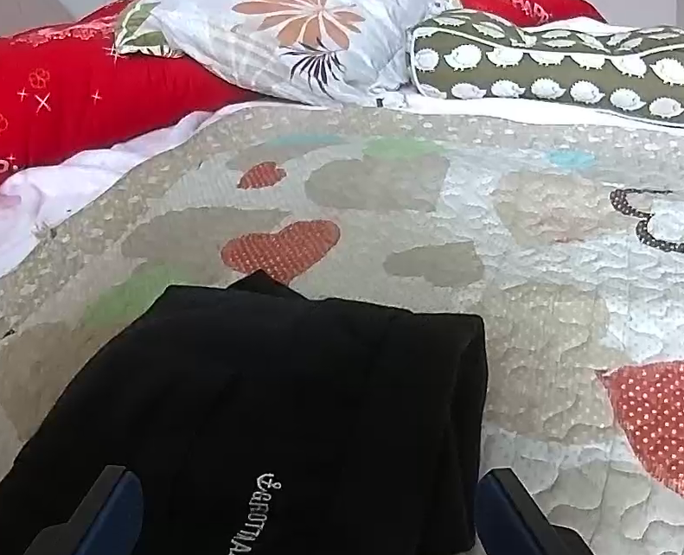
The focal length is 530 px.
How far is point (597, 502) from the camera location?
0.196 metres

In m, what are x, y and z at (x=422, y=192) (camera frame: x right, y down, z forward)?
(0.068, -0.073, 0.446)

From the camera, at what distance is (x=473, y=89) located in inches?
24.61

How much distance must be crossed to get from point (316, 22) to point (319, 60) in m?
0.080

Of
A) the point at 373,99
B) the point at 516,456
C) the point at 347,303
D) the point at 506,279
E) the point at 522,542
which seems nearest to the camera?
the point at 522,542

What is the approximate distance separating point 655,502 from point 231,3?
754 millimetres

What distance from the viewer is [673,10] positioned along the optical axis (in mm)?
1563

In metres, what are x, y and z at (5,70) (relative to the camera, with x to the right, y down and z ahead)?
(-0.491, -0.326, 0.639)

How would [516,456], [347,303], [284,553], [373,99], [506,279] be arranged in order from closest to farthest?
[284,553], [516,456], [347,303], [506,279], [373,99]

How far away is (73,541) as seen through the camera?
0.077m

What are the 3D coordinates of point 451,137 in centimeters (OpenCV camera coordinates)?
(11.7, -15.0, 54.5)

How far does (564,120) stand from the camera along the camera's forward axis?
56.1 cm

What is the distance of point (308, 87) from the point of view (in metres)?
0.675

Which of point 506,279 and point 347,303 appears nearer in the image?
point 347,303

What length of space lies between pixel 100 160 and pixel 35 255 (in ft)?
0.779

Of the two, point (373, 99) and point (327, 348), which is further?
point (373, 99)

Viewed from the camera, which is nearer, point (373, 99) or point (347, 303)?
point (347, 303)

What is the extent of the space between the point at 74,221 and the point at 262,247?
244 mm

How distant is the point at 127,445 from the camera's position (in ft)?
0.670

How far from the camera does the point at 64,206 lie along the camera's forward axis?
588mm

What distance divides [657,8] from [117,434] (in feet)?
7.212

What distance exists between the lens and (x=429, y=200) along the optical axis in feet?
1.428

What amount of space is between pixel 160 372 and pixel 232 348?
0.036 m
